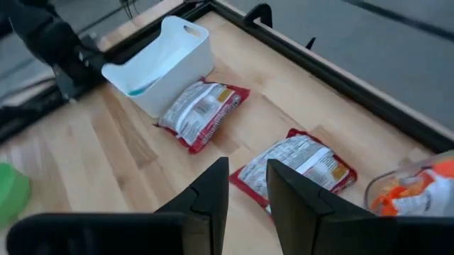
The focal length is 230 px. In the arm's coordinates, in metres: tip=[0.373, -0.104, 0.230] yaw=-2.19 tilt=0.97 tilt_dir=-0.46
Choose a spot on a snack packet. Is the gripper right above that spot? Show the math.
Snack packet: at (191, 120)
Where the gripper would land: (275, 241)
Error right in the picture: about -0.118 m
Error up in the picture: about 0.183 m
Picture right, in the arm's axes = (cos(yaw), sin(yaw)) = (cos(-2.19), sin(-2.19)) = (-0.580, -0.814)
Picture up, in the arm's axes = (-sin(yaw), cos(yaw)) = (0.814, -0.580)
Move = error right * picture right + error up * picture up = -0.118 * (-0.580, -0.814) + 0.183 * (0.814, -0.580) = (0.217, -0.010) m
Target = tip + move = (0.373, -0.104) + (0.217, -0.010) = (0.590, -0.114) m
Length of the move = sqrt(0.217^2 + (-0.010)^2) = 0.217 m
Lined up (within 0.02 m)? 0.217 >= 0.02, so no
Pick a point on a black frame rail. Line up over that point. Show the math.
Black frame rail: at (353, 89)
Where the gripper would land: (275, 241)
Error right in the picture: about 0.154 m
Error up in the picture: about 0.224 m
Picture right, in the arm's axes = (cos(yaw), sin(yaw)) = (cos(-2.19), sin(-2.19)) = (-0.580, -0.814)
Picture up, in the arm's axes = (-sin(yaw), cos(yaw)) = (0.814, -0.580)
Move = error right * picture right + error up * picture up = 0.154 * (-0.580, -0.814) + 0.224 * (0.814, -0.580) = (0.093, -0.255) m
Target = tip + move = (0.373, -0.104) + (0.093, -0.255) = (0.466, -0.359) m
Length of the move = sqrt(0.093^2 + (-0.255)^2) = 0.271 m
Lined up to begin with (within 0.02 m)? 0.271 >= 0.02, so no
